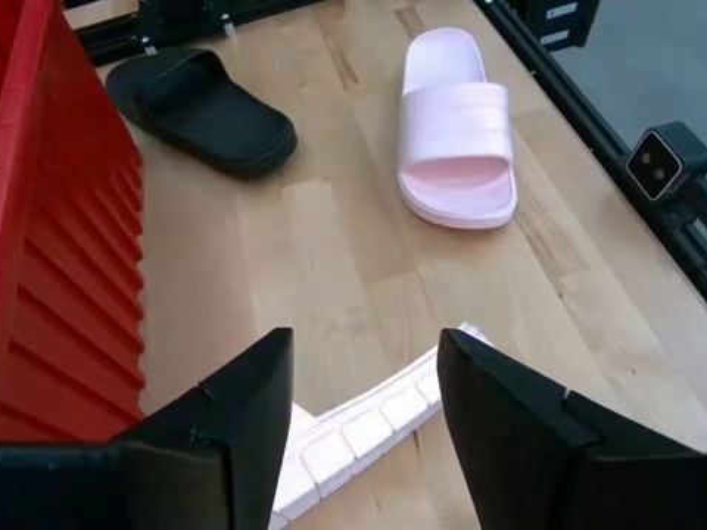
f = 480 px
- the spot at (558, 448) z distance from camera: 6.2 centimeters
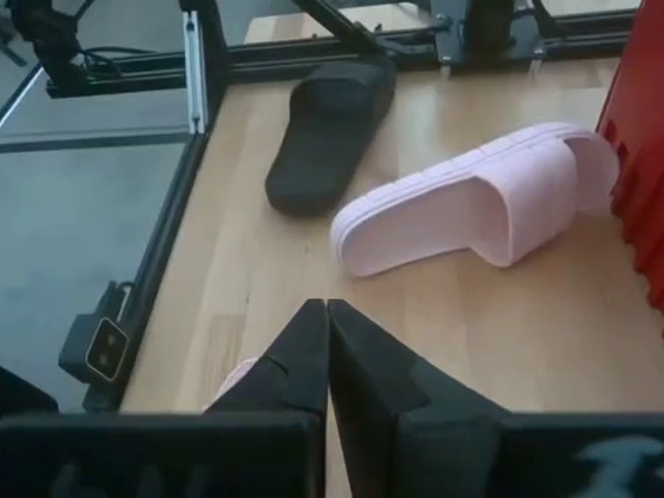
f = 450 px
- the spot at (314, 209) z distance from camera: 45.6 centimeters
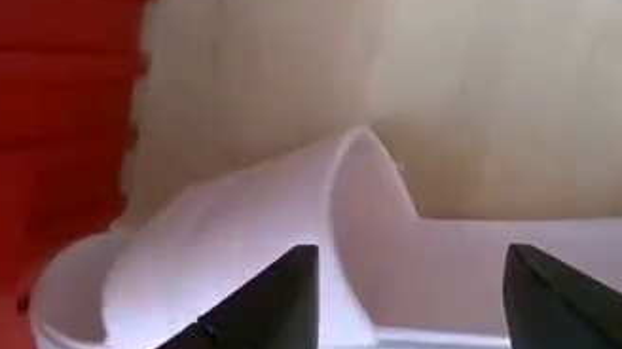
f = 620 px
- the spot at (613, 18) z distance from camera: 19.8 centimeters
